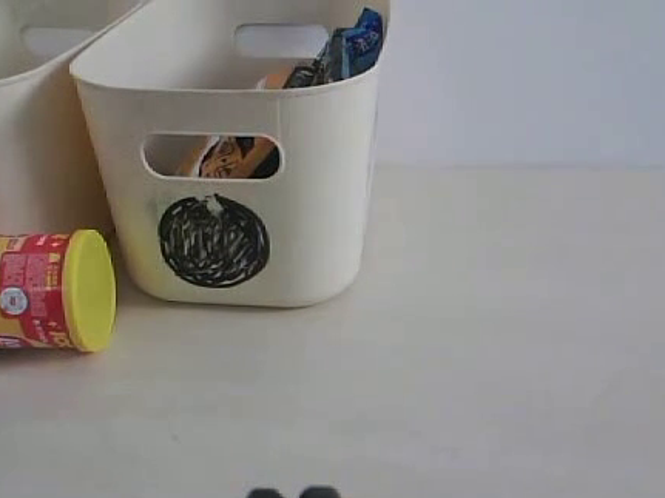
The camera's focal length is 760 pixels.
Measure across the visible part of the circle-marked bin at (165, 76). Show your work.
Physical size ~ 16.1 cm
Edge pixels: (97, 153), (372, 153)
Size in pixels = 372 - 97 = 275 px
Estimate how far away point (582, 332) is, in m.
0.455
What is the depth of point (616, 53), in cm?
59.4
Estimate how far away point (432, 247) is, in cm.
54.6
